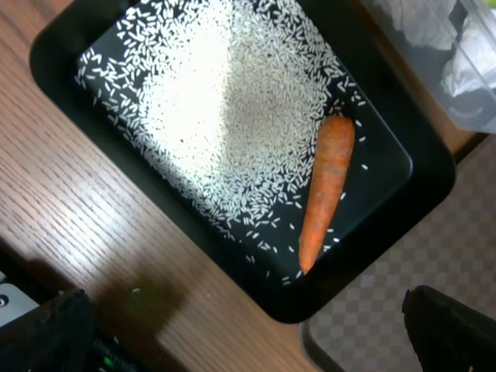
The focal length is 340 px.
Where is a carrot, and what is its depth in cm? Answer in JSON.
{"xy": [328, 191], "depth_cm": 26.2}
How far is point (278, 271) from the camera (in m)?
0.29
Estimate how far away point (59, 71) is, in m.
0.23
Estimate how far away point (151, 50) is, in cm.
24.6
